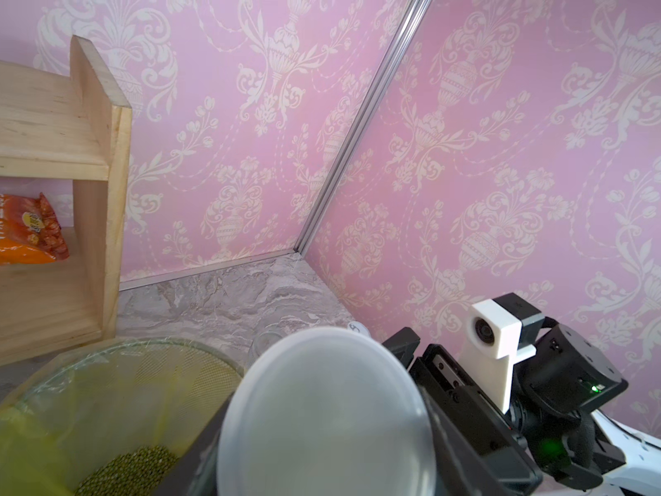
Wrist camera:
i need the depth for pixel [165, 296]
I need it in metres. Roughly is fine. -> Around 0.66 m.
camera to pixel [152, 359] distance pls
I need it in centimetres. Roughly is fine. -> Around 31 cm.
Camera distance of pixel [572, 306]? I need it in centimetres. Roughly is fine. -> Around 60 cm.
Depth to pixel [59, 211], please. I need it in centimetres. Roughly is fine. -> Around 48 cm.
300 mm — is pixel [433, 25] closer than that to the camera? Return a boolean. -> False
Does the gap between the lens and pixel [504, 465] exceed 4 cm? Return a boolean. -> True
